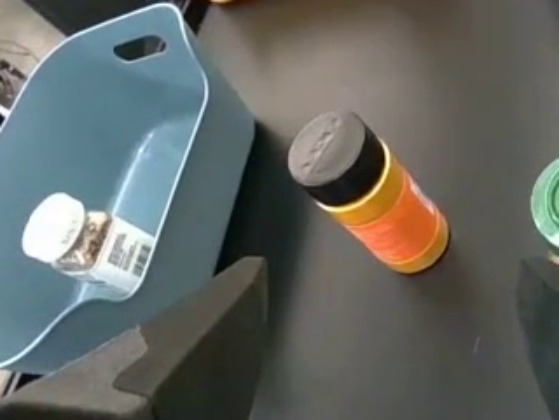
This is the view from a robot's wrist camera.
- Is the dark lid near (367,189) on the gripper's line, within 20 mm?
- nope
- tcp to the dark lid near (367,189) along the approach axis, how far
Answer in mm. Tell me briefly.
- About 164 mm.
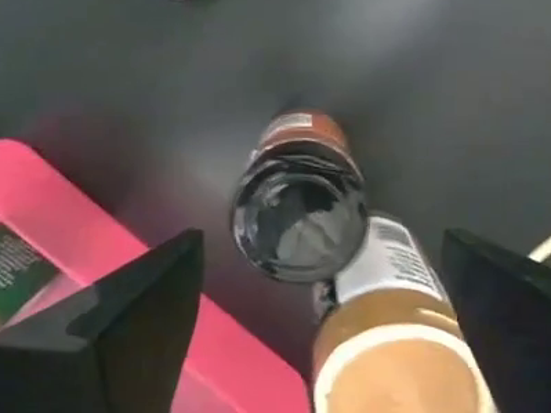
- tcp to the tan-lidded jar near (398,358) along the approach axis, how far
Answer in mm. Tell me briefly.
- About 16 mm.
